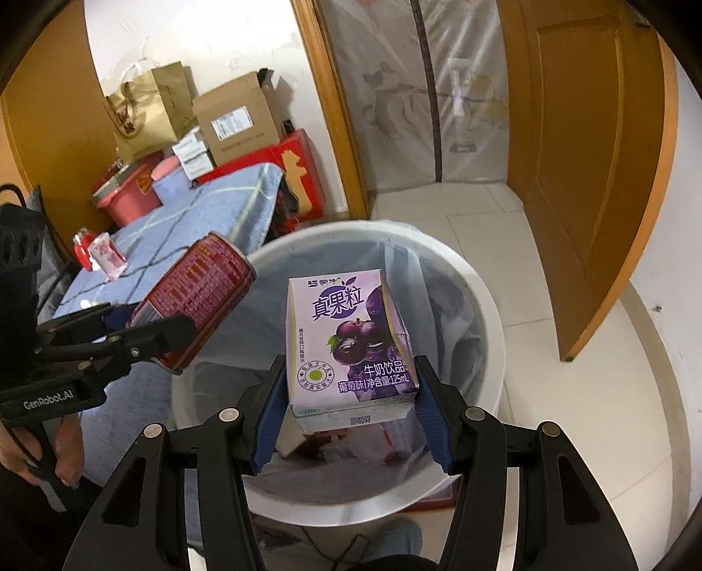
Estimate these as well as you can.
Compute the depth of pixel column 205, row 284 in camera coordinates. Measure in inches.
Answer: That's 5.6 in.
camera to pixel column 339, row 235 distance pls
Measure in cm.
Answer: I'd estimate 25.5 cm.
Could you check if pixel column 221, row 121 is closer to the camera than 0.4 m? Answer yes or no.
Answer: no
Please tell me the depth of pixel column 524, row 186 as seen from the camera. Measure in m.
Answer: I'd say 0.980 m.
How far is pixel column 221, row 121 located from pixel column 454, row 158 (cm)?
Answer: Looks like 107.5 cm.
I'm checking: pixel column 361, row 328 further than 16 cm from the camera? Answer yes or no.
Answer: no
